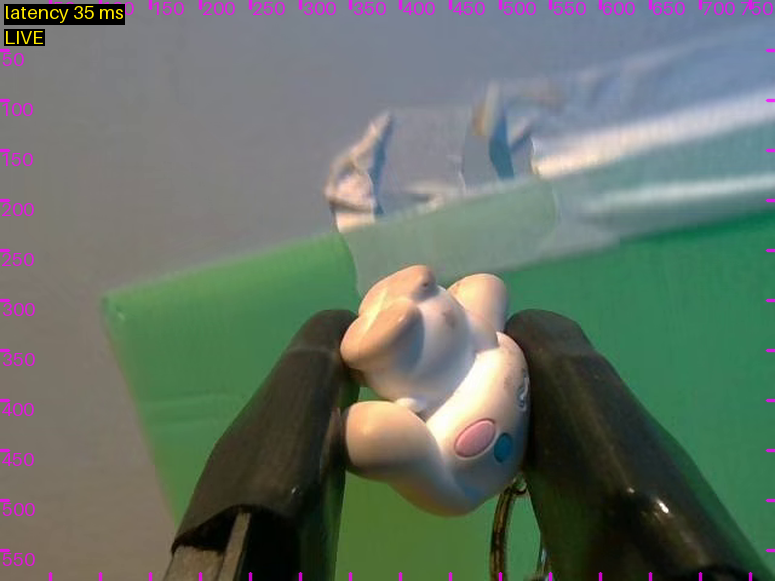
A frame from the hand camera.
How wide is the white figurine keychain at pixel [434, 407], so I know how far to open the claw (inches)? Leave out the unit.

1.0

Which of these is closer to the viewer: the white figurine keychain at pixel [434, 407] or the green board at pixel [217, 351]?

white figurine keychain

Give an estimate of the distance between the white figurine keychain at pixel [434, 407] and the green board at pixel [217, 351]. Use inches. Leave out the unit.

3.9

